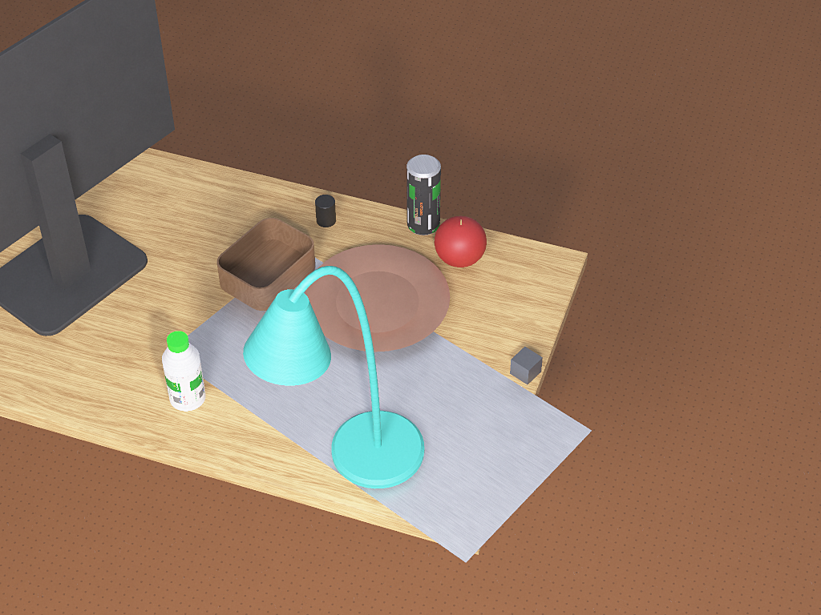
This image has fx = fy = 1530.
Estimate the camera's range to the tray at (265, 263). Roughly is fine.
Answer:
roughly 241cm
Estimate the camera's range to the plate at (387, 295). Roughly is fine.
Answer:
roughly 236cm
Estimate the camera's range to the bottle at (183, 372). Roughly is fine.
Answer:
roughly 215cm
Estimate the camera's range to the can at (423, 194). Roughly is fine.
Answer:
roughly 238cm
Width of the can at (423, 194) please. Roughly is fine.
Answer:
roughly 5cm
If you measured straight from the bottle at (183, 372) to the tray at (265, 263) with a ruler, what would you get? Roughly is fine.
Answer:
roughly 32cm
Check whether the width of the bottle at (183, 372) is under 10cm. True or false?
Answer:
true
